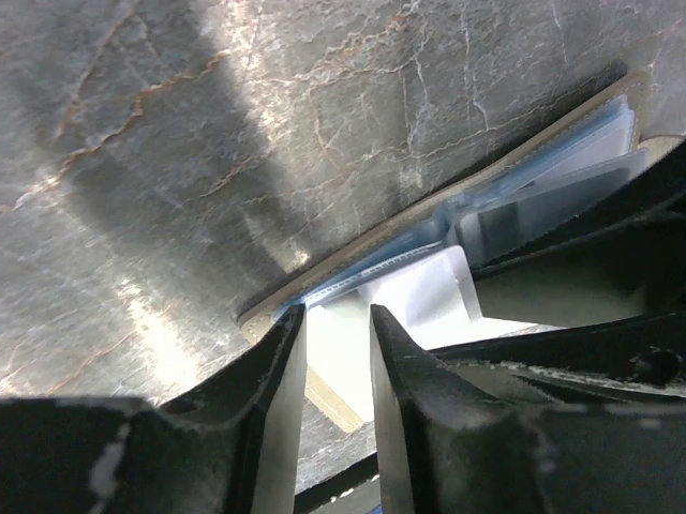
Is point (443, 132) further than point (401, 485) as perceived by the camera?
Yes

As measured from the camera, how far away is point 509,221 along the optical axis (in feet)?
0.506

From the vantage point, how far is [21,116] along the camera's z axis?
87 mm

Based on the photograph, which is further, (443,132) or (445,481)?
(443,132)

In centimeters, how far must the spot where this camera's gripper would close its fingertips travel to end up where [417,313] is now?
3.2

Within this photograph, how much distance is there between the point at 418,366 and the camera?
0.094 metres

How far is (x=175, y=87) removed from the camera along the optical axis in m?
0.096

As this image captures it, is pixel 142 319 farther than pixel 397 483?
Yes

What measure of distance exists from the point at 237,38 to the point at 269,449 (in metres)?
0.079

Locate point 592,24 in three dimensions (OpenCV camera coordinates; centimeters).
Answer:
(7.3, -6.8, 13.5)

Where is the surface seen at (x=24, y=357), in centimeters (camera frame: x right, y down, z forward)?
(-8.4, 2.6, 12.1)

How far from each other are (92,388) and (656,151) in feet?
0.740

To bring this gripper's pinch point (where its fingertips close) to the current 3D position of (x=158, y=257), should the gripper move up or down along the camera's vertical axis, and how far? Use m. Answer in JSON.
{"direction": "up", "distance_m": 0.019}

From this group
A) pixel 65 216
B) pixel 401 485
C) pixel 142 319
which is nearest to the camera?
pixel 401 485

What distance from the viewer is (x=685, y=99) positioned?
0.592 ft

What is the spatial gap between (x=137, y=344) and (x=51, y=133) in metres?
0.067

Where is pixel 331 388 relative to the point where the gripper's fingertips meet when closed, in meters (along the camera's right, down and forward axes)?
(-0.003, 0.033, 0.035)

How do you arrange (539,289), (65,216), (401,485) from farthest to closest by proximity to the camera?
(539,289) → (65,216) → (401,485)

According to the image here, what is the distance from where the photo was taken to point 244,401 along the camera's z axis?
7.7cm

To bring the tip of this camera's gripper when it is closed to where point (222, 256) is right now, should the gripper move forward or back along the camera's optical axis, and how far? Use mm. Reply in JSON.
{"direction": "back", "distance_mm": 20}

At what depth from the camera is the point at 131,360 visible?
139 millimetres

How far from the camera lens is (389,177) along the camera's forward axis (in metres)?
0.138

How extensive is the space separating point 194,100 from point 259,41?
1.9 centimetres

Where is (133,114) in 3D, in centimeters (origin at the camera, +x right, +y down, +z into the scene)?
(-4.3, -3.0, 9.6)

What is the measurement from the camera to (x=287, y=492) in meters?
0.094

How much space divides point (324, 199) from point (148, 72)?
56mm

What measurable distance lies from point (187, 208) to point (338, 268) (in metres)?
0.054
